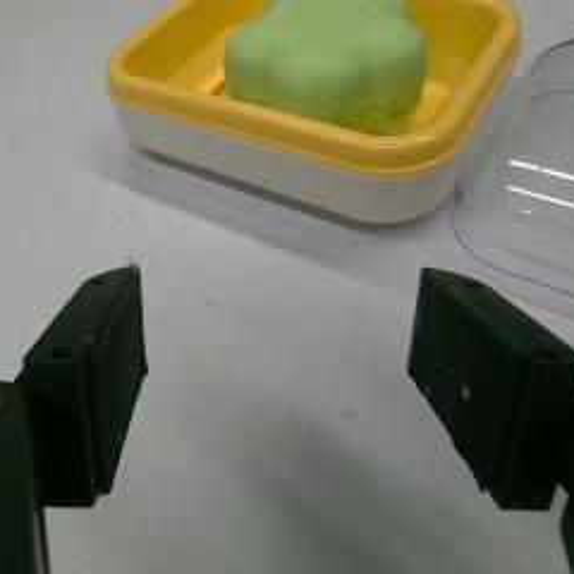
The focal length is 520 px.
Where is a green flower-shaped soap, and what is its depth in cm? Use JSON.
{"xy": [328, 58], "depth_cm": 15.3}
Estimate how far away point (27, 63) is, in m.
0.279
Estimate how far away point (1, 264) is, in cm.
18.8
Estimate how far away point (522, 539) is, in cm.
11.1
